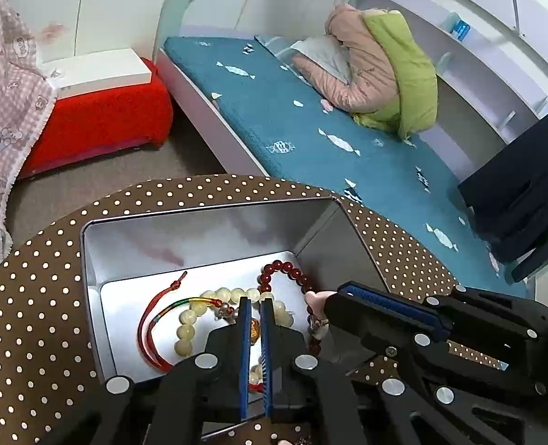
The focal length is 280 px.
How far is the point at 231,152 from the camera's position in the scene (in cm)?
83.8

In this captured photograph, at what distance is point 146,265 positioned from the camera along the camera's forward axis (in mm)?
148

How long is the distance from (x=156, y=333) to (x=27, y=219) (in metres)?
1.023

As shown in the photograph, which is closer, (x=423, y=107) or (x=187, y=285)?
(x=187, y=285)

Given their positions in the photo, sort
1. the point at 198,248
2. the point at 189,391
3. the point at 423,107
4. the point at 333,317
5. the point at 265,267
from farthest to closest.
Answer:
the point at 423,107, the point at 265,267, the point at 198,248, the point at 333,317, the point at 189,391

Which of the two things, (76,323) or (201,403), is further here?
(76,323)

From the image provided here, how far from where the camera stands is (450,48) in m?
1.083

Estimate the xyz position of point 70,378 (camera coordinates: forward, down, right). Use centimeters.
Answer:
(10.7, 8.5, -11.1)

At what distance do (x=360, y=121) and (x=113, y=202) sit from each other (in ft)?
3.852

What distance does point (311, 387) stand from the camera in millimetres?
69

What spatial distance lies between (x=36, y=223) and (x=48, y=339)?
0.966 m

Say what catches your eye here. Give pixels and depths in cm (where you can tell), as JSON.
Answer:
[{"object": "white box", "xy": [98, 71], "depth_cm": 78.8}, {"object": "pink pendant", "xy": [316, 301], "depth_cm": 13.3}, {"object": "red cord bracelet", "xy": [154, 321]}, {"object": "teal cover", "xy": [301, 124], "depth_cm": 93.7}, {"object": "open metal tin", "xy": [205, 227], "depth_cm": 14.0}, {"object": "dark red bead bracelet", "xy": [292, 272]}]

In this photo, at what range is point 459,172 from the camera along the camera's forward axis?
4.358ft

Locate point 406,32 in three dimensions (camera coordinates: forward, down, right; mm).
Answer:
(970, -872, 621)

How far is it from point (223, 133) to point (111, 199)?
0.712m

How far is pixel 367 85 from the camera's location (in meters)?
1.037

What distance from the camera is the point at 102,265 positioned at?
0.418 ft

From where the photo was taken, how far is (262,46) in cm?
131.4
